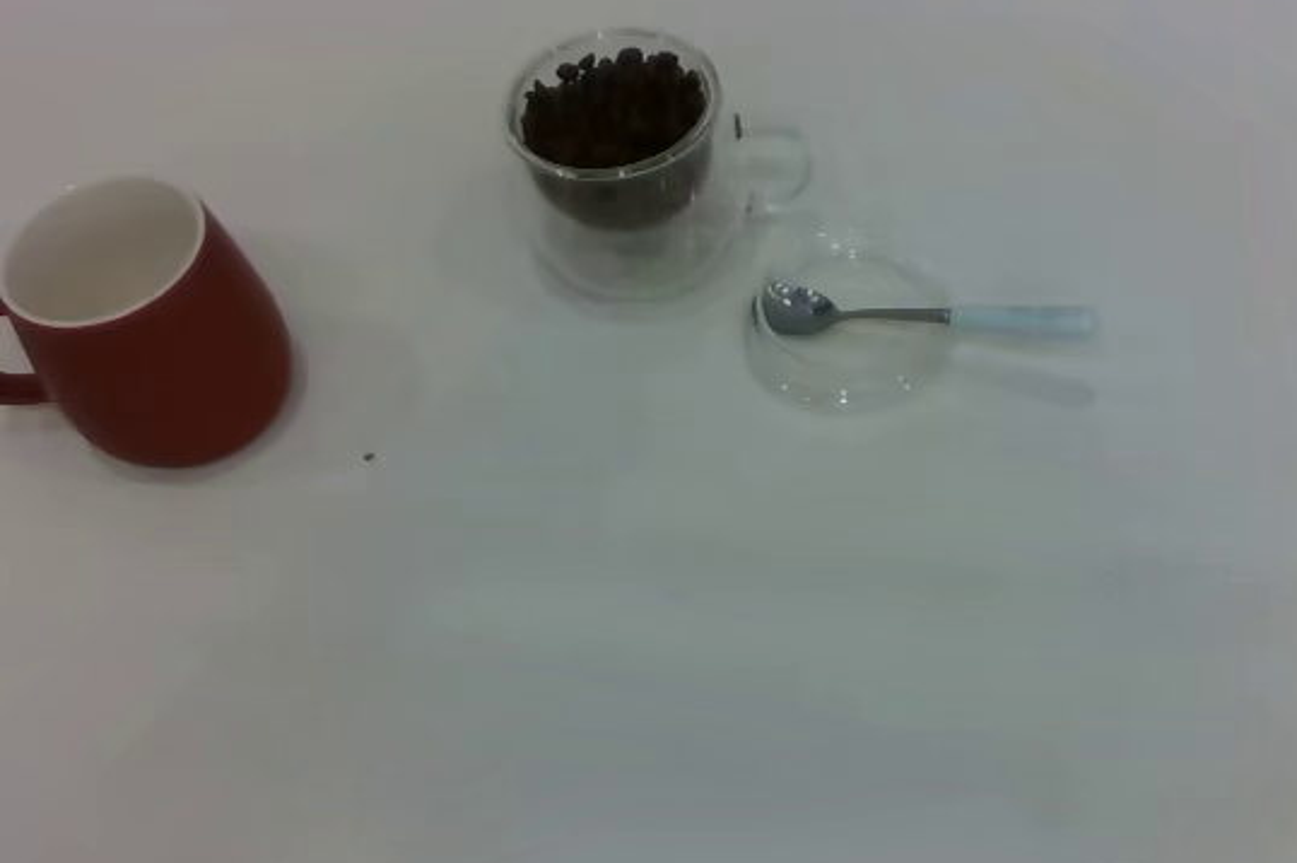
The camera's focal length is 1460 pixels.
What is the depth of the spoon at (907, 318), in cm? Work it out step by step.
Real size ≈ 13.5 cm
Edges: (762, 306), (1093, 334)
Size in pixels = √((1093 − 762)² + (334 − 306)²) = 332 px
Distance from the camera = focal length × real size / size in pixels = 1460 × 13.5 / 332 = 59.4 cm
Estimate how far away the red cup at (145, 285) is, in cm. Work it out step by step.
Real size ≈ 10.8 cm
Edges: (145, 179), (145, 464)
Size in pixels = 464 − 179 = 285 px
Distance from the camera = focal length × real size / size in pixels = 1460 × 10.8 / 285 = 55.3 cm
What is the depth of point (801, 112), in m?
0.668
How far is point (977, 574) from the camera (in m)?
0.539
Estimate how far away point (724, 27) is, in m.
0.700
